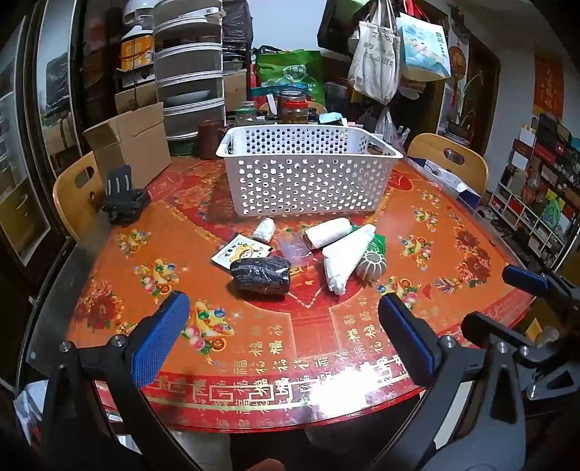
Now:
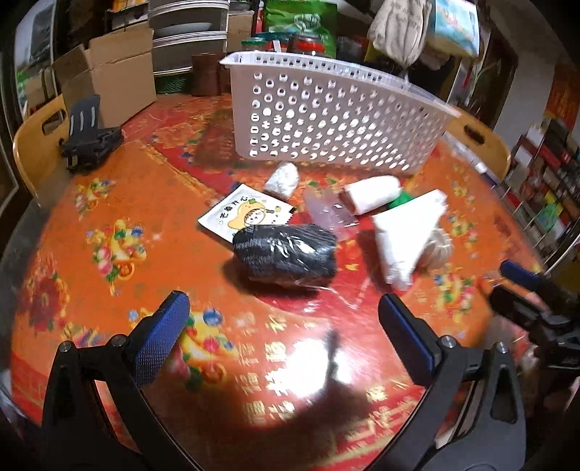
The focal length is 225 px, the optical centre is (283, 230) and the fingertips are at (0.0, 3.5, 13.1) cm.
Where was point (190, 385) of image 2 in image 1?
[203, 350]
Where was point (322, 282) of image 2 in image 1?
[280, 288]
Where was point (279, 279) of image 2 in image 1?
[256, 288]
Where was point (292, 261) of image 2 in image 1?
[261, 276]
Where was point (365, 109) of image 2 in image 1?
[317, 172]
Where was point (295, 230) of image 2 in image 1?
[264, 259]
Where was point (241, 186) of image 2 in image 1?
[238, 235]
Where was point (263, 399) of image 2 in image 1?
[246, 359]
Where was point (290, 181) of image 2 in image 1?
[269, 230]
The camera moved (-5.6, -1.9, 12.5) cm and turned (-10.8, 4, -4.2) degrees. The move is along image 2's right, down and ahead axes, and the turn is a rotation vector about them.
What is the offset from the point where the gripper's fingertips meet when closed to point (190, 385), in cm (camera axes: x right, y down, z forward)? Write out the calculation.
Same point in image 1: (203, 350)
Lens distortion: too large to triangulate
Estimated depth ≈ 12.5 cm
Right of the camera ≈ -6.9 cm
Down from the camera ≈ 11.4 cm
Offset = (right, down, depth) - fingertips = (-6.9, 11.4, 12.5) - (0.0, 3.5, 13.1) = (-6.9, 7.9, -0.6) cm
If I closed now, would that point be between the fingertips? no
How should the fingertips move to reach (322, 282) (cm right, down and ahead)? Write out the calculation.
Same point in image 1: (280, 288)
Lens distortion: small
Without the rotation = (280, 288) rotated by (10.8, -4, 4.2) degrees = (262, 244)
Parallax in x = 262 - 322 = -60 px
Pixels from centre = 262 - 283 = -21 px
Depth = (focal length × move right - pixels from centre × move ahead) / parallax = (225 × (-5.6) - (-21) × 12.5) / (-60) = (-1260 - (-262.5)) / (-60) = -997.5 / (-60) = 16.6 cm
Right of the camera = (x - centre x) × depth / focal length = (322 - 283) × 16.6 / 225 = 2.9 cm
Down from the camera = (y - centre y) × depth / focal length = (282 - 230) × 16.6 / 225 = 3.8 cm
Offset = (right, down, depth) - fingertips = (2.9, 3.8, 16.6) - (0.0, 3.5, 13.1) = (2.9, 0.3, 3.5) cm
If I closed now, would that point be between the fingertips? no
